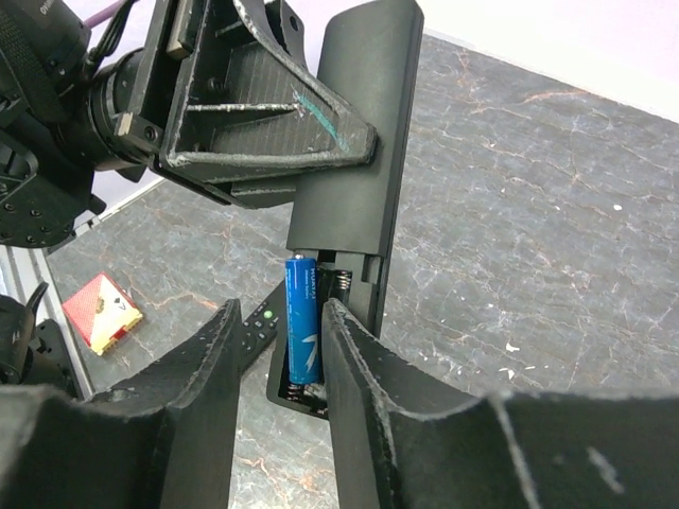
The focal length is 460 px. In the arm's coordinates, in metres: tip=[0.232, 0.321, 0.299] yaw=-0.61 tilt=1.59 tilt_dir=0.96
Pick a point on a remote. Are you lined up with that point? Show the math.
Remote: pixel (341, 207)
Where the gripper would land, going straight down: (284, 313)
Offset right in the image ≈ 0.023 m
Offset up in the image ≈ 0.030 m
Image right, in the arm's axes = (cos(yaw), sin(yaw)) = (cos(-0.61), sin(-0.61)) = (0.820, -0.573)
Image up, in the arm's axes = (-sin(yaw), cos(yaw)) = (0.573, 0.820)
Move = offset right × image right + offset up × image up = 0.023 × (0.820, -0.573) + 0.030 × (0.573, 0.820) = (0.036, 0.011) m
New position = tip + move = (0.232, 0.321) + (0.036, 0.011) = (0.268, 0.332) m
Length of the move = √(0.036² + 0.011²) = 0.038 m
Lined up (within 0.02 m)? 0.038 ≥ 0.02, so no
